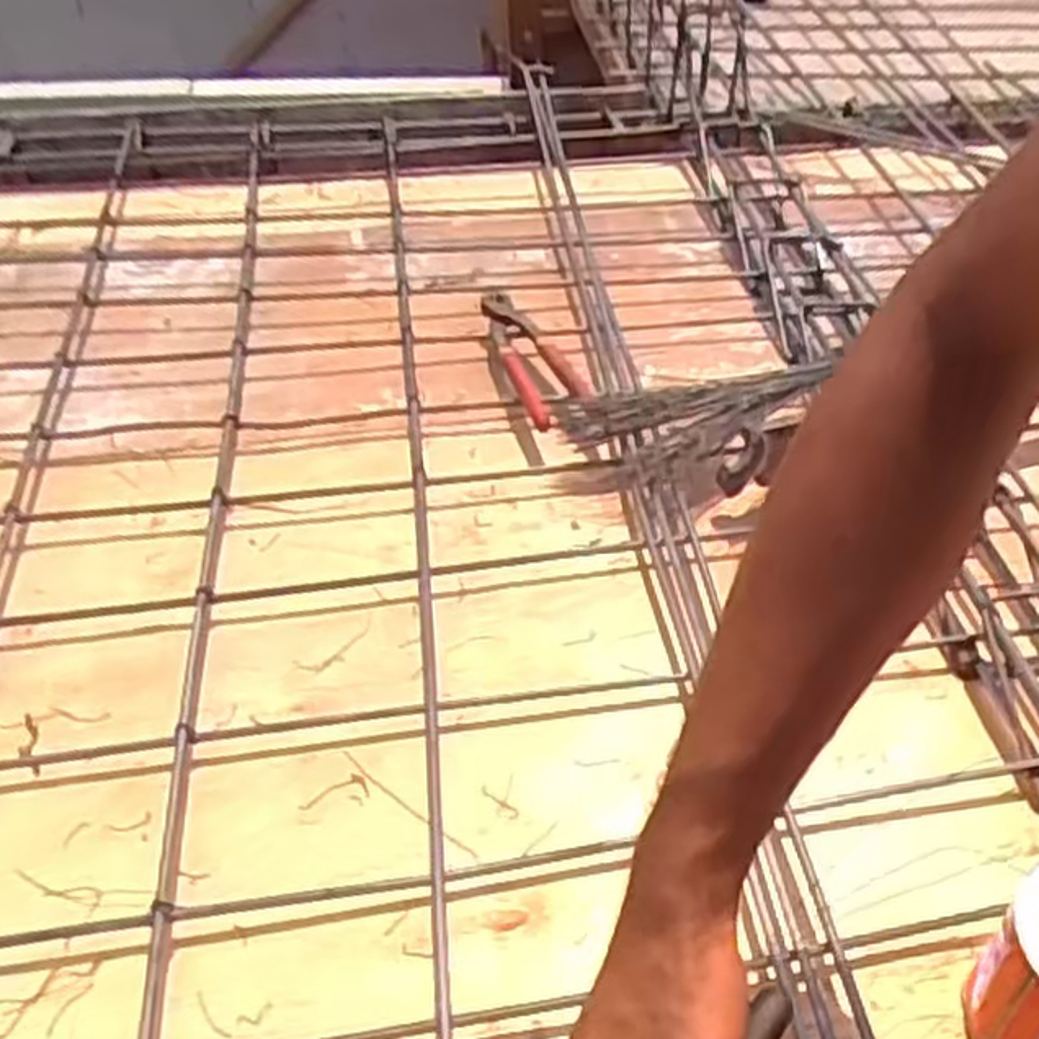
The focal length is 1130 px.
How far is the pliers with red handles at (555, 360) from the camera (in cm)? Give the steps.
Opposite edges: (492, 292), (574, 402)
Actual size: about 12.3 cm
Size in pixels = sqrt((574 - 492)^2 + (402 - 292)^2) = 137 px
Depth = focal length * actual size / size in pixels = 1130 * 12.3 / 137 = 101.5 cm
